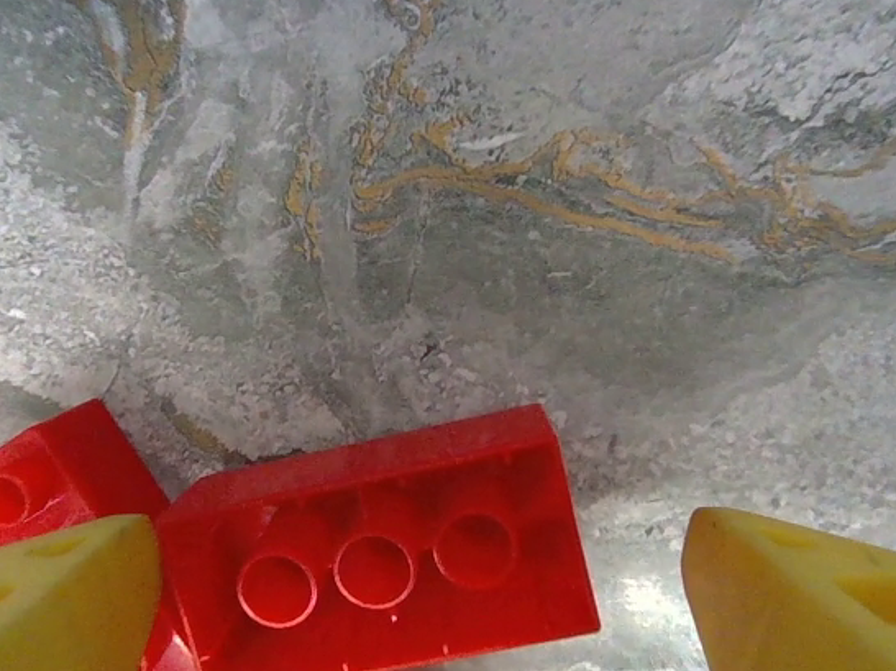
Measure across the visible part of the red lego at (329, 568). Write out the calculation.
Actual size ~ 6.4 cm
Opposite edges: (177, 602), (573, 516)
Apparent size = sqrt((573 - 177)**2 + (602 - 516)**2) = 405 px
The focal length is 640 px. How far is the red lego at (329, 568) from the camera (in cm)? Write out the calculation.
Distance = focal length * actual size / apparent size = 640 * 6.4 / 405 = 10.1 cm
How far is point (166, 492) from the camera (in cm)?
12.3
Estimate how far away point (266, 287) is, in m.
0.117
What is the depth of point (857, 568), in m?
0.071
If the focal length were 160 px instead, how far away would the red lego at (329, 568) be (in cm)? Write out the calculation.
Distance = focal length * actual size / apparent size = 160 * 6.4 / 405 = 2.5 cm
